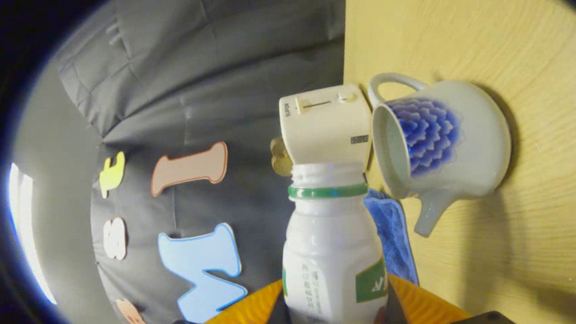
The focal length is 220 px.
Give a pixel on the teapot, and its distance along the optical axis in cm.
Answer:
[442, 142], 8.6 cm

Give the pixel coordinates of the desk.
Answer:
[547, 159]

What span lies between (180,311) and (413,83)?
82.4 cm

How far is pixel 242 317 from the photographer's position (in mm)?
77

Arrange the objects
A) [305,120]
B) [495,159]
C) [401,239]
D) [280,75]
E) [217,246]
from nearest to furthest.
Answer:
[495,159]
[401,239]
[305,120]
[217,246]
[280,75]

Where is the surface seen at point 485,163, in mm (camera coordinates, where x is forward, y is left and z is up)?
(77, -97, 2)

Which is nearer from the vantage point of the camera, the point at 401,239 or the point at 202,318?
the point at 401,239

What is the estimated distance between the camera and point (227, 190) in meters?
0.638

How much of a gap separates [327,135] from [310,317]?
0.345 metres

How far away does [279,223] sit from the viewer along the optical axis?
564 millimetres

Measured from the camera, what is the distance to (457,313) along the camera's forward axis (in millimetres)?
51

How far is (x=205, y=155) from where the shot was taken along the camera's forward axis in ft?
2.361

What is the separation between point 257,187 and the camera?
62.7 cm

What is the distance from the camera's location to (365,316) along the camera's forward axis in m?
0.077

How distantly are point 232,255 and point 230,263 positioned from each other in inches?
0.99

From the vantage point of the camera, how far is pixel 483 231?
11.4 centimetres

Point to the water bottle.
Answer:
(335, 274)

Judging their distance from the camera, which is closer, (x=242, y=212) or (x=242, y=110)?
(x=242, y=212)

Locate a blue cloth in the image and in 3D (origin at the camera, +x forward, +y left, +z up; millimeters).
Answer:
(394, 234), at (327, -180, -140)

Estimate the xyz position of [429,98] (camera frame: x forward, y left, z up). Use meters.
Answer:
(0.098, -0.075, 0.042)

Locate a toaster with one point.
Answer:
(325, 121)

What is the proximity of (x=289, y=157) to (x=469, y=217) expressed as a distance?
38.4 cm
